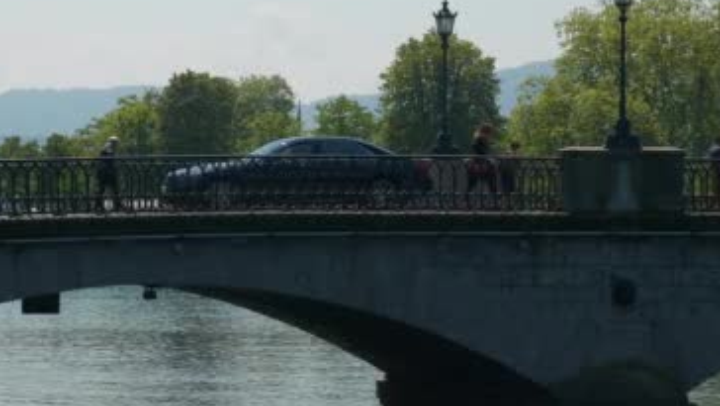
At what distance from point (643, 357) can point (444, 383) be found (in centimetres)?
627

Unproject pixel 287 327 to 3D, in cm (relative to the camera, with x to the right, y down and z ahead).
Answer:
(-212, 367, 7496)

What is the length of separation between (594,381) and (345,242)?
15.6 ft

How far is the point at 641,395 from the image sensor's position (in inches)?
1619

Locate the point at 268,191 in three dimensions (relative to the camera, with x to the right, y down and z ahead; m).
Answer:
(-1.47, -0.19, 40.69)

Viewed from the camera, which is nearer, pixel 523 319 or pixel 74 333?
pixel 523 319

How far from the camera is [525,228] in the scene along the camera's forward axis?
4045 cm

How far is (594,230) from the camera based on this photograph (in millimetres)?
40731

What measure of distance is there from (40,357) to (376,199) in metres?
24.8

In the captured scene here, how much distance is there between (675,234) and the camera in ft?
134

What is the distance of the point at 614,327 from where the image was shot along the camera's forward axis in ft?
134

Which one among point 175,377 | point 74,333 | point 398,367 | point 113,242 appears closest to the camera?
point 113,242

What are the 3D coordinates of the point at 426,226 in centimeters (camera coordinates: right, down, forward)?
(104, 37, 4011)

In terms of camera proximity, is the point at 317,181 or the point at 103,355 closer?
the point at 317,181

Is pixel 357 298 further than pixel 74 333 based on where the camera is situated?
No

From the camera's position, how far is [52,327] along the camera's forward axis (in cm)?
7548

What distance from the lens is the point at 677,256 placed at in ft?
135

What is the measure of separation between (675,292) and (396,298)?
4629 mm

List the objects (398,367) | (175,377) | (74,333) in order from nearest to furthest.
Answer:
(398,367), (175,377), (74,333)

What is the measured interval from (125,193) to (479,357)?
6322 mm

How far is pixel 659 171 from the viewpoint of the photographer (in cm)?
4118

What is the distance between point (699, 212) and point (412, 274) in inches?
194

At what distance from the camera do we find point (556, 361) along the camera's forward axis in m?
40.7
